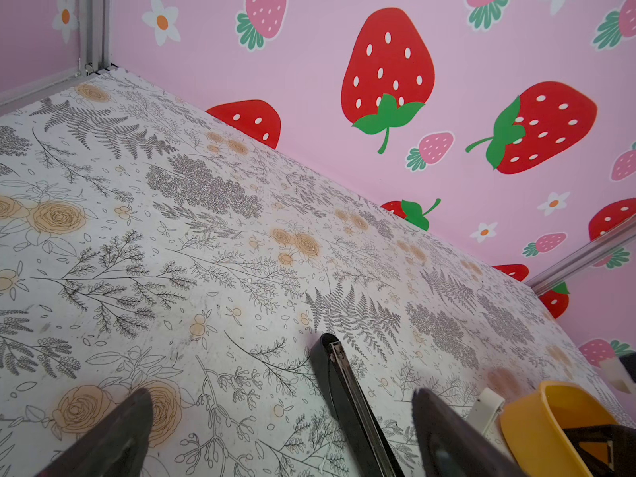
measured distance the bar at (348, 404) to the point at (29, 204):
12.8 inches
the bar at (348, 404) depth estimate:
9.1 inches
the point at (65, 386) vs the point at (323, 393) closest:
The point at (65, 386)
